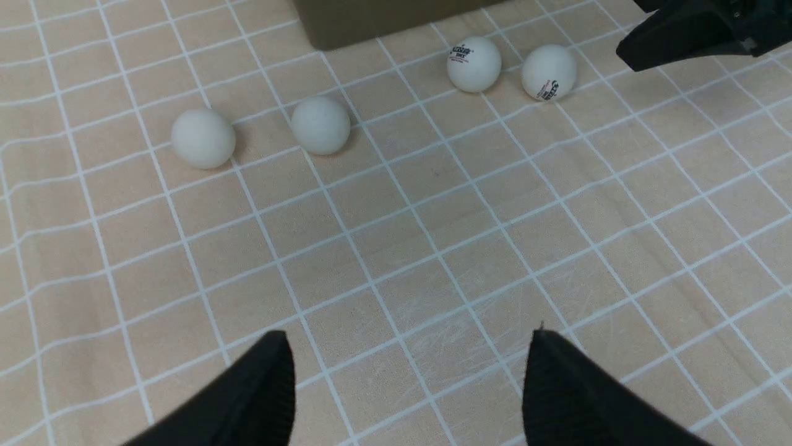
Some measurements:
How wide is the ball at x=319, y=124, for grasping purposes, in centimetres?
4 cm, roughly.
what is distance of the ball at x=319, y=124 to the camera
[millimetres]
About 364 mm from the camera.
